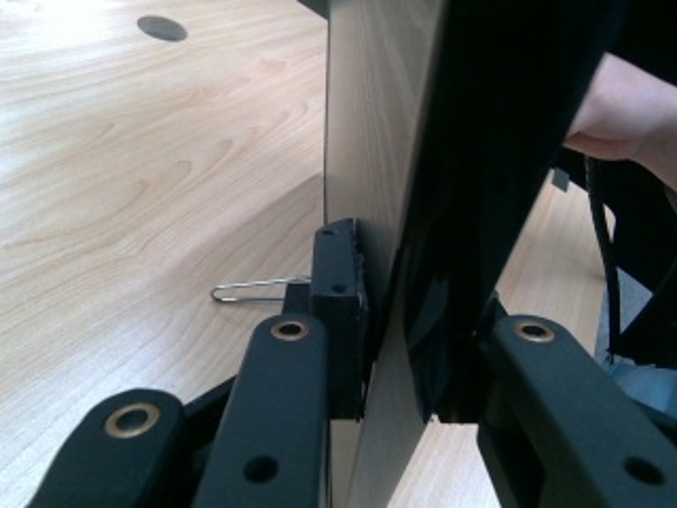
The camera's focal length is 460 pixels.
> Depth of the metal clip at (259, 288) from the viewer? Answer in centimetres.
30.0 cm
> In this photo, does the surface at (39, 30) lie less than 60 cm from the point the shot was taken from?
yes
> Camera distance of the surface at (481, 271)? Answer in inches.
2.5 in
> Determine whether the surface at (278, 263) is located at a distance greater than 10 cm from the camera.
yes
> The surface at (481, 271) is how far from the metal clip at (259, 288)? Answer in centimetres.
24.7 cm
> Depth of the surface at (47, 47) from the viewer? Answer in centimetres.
38.1 cm
